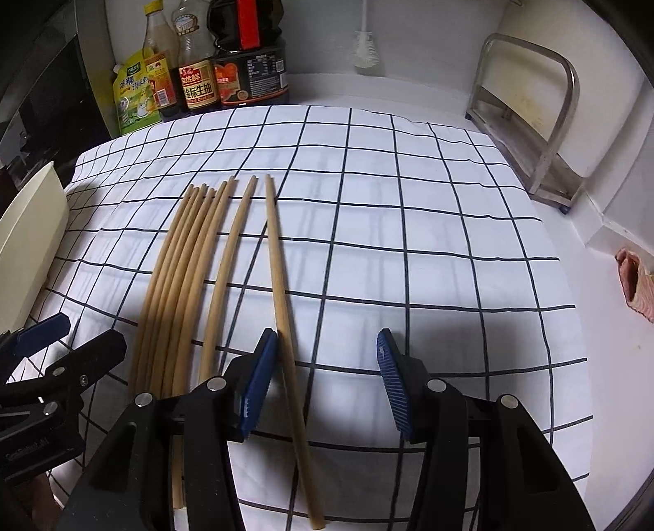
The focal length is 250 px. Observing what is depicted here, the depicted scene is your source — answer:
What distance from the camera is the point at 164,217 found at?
0.598ft

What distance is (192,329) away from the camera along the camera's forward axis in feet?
0.413

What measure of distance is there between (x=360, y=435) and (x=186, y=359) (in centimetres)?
9.8

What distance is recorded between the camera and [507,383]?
0.102 meters

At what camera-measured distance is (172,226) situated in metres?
0.170

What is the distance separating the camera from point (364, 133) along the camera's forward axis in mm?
233

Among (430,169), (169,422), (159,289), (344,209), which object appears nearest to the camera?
(169,422)

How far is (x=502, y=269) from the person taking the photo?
0.466 feet

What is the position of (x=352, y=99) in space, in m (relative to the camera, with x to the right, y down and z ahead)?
(0.039, -0.258, 0.331)

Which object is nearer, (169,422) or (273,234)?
(169,422)

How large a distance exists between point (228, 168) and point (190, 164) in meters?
0.055

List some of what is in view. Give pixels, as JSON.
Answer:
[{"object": "dish brush", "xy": [367, 47]}, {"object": "metal rack", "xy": [532, 120]}]

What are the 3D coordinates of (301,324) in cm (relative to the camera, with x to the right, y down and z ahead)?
(-1.4, 3.1, 13.1)

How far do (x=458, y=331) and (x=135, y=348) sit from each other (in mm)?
193

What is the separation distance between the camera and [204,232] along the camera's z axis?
0.166 meters

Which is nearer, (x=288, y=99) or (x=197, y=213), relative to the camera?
(x=197, y=213)

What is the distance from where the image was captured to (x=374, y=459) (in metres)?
0.090
